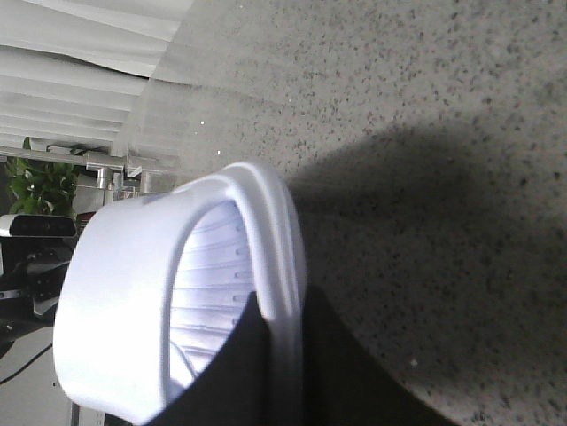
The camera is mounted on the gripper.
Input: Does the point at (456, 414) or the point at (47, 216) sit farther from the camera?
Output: the point at (47, 216)
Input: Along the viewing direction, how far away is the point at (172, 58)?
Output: about 691 mm
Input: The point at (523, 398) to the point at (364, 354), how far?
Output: about 79 mm
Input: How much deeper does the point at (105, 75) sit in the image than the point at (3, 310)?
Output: about 512 mm
